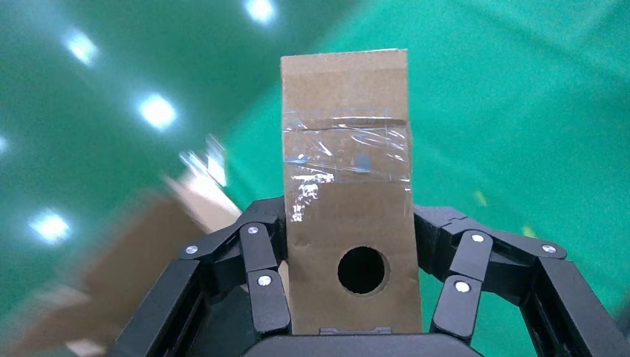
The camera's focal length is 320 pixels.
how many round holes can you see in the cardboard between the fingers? There is one round hole in it.
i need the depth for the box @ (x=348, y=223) ~5.0 inches
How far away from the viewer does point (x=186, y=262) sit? ~4.0 inches
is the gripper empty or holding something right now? Holding something
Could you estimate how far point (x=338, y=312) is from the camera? ~4.9 inches
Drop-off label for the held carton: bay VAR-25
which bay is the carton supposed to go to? It should go to bay VAR-25.
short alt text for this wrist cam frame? Gripper holding taped cardboard over green surface
